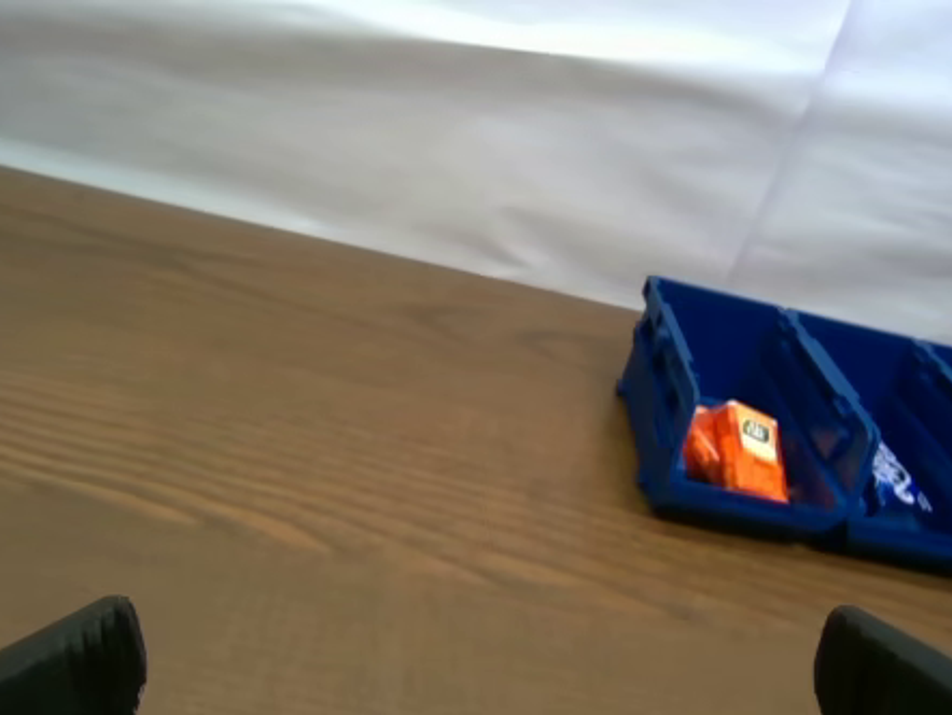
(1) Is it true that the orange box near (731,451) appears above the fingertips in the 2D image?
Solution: Yes
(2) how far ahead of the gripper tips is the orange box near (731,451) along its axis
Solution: 267 mm
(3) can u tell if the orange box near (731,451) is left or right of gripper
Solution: Right
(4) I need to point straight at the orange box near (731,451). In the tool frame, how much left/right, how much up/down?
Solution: Right by 130 mm and down by 128 mm
